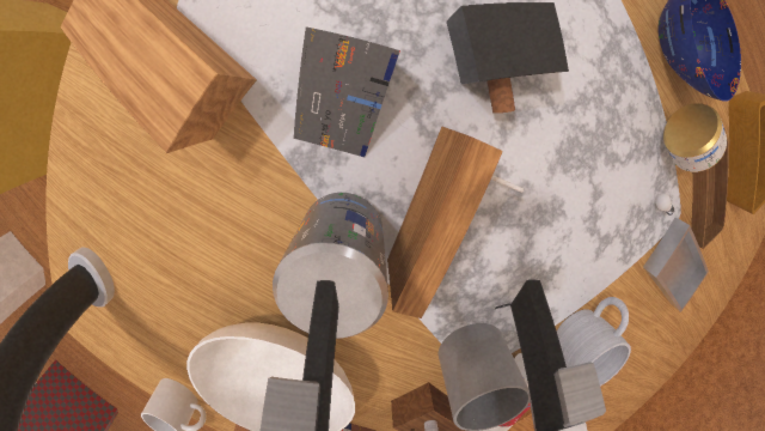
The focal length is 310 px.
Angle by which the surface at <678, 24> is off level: 77 deg
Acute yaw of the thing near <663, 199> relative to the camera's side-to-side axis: 26 deg
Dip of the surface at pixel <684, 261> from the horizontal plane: 0 deg
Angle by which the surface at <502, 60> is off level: 0 deg
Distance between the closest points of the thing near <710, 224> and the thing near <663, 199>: 7.4 centimetres
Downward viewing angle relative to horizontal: 69 deg
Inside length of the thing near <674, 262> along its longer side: 16.0 centimetres
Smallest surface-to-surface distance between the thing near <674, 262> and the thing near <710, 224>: 0.7 centimetres
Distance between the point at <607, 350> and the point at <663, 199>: 19.8 centimetres
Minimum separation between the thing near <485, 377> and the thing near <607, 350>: 7.6 centimetres
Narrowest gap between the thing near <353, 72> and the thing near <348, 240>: 3.3 centimetres
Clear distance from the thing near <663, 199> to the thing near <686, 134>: 4.3 centimetres
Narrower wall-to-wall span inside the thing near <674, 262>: 7.8 centimetres
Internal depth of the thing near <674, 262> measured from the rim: 2.5 centimetres
